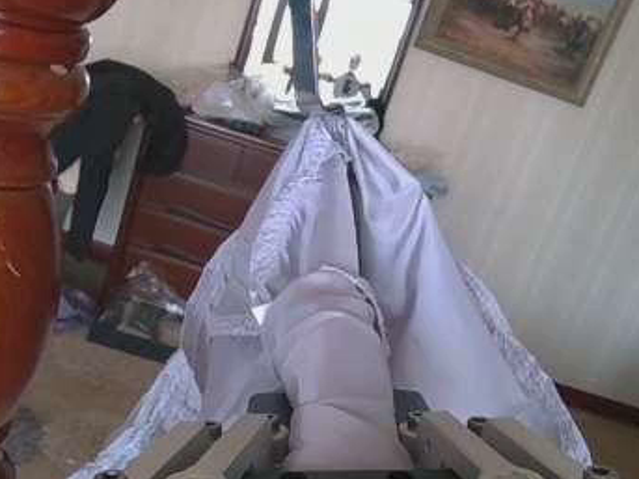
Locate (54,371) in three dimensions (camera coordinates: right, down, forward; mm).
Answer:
(-908, 454, 2484)

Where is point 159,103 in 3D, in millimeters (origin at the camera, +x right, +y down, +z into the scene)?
(-602, -512, 2739)

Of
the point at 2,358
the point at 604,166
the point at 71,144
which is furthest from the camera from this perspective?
the point at 604,166

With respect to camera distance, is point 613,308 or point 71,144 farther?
point 613,308

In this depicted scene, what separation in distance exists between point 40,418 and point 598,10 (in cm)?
277.0

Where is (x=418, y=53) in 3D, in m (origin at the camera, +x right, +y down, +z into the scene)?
(0.438, -0.828, 3.270)

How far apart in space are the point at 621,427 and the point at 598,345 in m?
0.430

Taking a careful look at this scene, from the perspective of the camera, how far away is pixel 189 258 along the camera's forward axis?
3012mm

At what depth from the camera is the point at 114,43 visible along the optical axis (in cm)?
323.0

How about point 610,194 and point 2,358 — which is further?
point 610,194

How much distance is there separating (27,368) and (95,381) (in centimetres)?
231.8

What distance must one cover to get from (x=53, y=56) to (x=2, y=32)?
0.021 metres

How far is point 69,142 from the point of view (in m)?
2.509

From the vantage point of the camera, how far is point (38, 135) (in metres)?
0.296

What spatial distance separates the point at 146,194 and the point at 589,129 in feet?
6.560

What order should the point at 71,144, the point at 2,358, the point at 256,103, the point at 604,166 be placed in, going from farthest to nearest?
the point at 604,166 → the point at 256,103 → the point at 71,144 → the point at 2,358

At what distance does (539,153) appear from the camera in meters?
3.402

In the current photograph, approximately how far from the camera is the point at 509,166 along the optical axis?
11.215ft

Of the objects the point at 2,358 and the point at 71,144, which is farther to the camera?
the point at 71,144

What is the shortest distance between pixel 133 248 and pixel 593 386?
7.764 feet

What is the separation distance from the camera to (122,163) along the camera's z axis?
9.781 feet

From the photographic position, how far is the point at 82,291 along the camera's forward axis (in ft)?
9.880

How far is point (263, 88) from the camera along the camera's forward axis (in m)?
3.031
